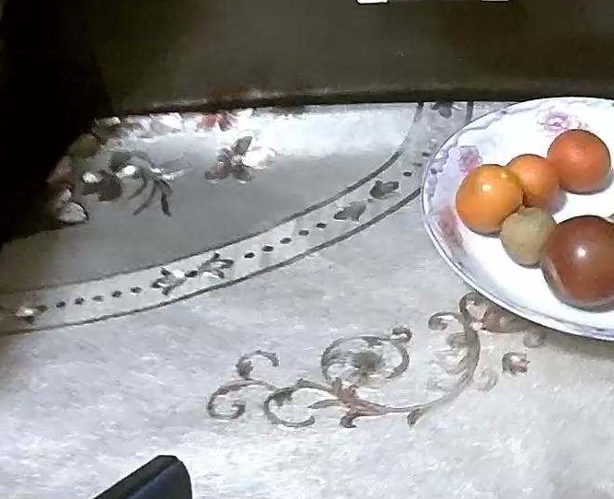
Prompt: Find the distance between point <585, 67> and the camera. [centimetres] Answer in JSON.
Response: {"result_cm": 39.9}

Prompt: How far do you reckon point <585, 67> is from point <253, 488>, in centimetres? Answer in JSON.
Response: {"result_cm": 32.1}

Prompt: Could you check which is nearer to the camera, point <0, 392> or point <253, 488>? Answer in JSON.
Response: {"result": "point <253, 488>"}

Prompt: What distance separates point <229, 32> from the camera, in centimetres? Answer in JSON.
Response: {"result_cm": 42.0}

Prompt: Am I right that point <352, 423> is closer to the camera than point <241, 44>, or not? Answer in JSON.
Response: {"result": true}

Prompt: For this image, determine the depth of point <571, 469>. [centimetres] Answer in JSON.
Response: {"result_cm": 24.2}

